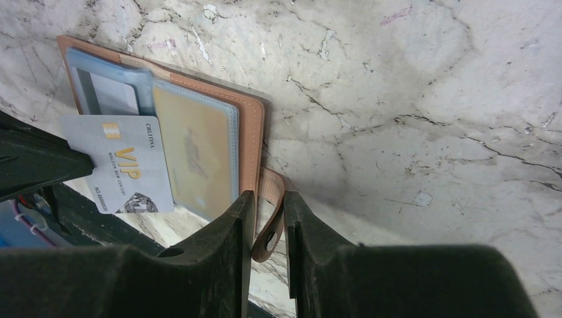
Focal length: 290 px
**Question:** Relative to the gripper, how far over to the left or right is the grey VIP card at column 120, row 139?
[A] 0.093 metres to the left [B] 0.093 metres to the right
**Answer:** A

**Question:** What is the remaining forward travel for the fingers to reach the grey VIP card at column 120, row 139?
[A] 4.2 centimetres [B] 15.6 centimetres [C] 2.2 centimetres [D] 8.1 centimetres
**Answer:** A

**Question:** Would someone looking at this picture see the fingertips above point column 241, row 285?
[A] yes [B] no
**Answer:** A

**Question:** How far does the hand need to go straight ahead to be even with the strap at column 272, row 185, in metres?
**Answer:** 0.013 metres

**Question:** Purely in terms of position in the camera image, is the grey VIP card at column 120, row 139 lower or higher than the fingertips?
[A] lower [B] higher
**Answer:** B

